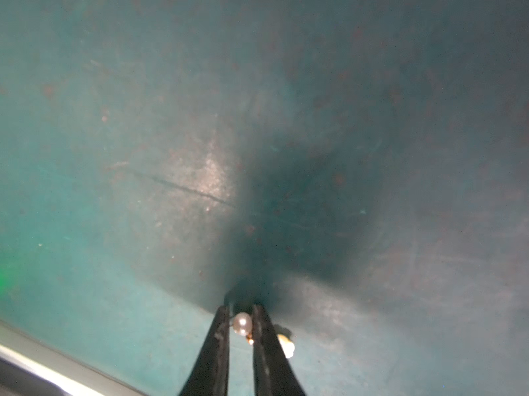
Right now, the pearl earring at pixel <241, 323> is 0.4 cm from the gripper tips.
